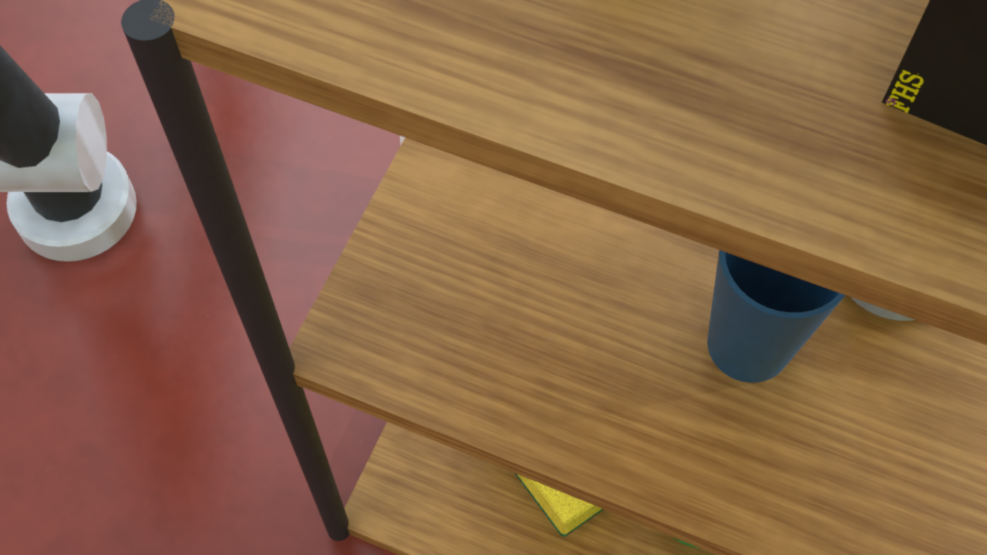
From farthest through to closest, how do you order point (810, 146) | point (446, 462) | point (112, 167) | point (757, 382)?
point (112, 167)
point (446, 462)
point (757, 382)
point (810, 146)

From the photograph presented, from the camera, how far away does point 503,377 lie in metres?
0.71

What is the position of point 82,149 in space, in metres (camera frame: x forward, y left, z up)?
(1.016, 0.339, 0.105)

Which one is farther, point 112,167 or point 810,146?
point 112,167

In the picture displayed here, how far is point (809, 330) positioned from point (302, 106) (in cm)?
68.7

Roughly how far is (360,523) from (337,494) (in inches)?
3.19

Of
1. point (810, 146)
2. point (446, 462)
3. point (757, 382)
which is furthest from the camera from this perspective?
point (446, 462)

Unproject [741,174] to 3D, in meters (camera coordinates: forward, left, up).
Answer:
(0.411, -0.083, 0.034)

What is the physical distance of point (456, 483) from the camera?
1.00 meters

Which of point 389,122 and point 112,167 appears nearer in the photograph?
point 389,122

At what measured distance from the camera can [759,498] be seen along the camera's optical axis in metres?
0.68

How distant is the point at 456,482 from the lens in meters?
1.00

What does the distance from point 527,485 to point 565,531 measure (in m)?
0.05

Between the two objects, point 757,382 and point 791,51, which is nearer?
point 791,51

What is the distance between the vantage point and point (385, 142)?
117.8 centimetres

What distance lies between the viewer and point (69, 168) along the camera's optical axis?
100.7 cm

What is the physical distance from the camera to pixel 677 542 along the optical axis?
0.98 metres

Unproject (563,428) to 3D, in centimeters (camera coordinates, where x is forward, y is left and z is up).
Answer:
(69.6, -3.9, -8.5)

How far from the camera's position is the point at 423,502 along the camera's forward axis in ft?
3.26

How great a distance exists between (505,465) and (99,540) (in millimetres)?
455

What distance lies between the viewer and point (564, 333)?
724mm

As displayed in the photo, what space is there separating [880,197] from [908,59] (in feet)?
0.15

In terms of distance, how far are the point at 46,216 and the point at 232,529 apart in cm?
32.9
